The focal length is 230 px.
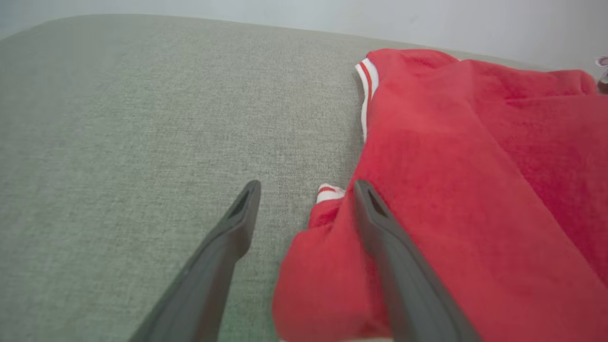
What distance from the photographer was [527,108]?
16.6cm

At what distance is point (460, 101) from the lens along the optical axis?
0.486ft

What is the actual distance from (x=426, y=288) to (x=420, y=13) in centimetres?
57.7

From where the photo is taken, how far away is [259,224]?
113 millimetres

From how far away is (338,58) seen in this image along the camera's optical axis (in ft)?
0.772

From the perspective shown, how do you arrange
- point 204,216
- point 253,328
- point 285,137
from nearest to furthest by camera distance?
point 253,328
point 204,216
point 285,137

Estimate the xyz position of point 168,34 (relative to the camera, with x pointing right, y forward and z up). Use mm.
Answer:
(-145, 233, 154)

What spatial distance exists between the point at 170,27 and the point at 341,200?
0.284 metres

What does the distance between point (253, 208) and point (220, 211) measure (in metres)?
0.031

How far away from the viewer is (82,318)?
0.276 feet

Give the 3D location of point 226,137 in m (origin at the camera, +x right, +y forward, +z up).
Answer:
(-0.049, 0.143, 0.027)

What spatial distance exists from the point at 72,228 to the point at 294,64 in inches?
7.79

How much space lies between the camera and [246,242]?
84 millimetres

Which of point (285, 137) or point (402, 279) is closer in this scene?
point (402, 279)

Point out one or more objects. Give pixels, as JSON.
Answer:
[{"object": "garment", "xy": [475, 190]}]

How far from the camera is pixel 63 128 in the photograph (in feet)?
0.438

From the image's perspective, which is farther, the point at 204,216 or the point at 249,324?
the point at 204,216

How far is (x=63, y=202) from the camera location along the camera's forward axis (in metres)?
0.107
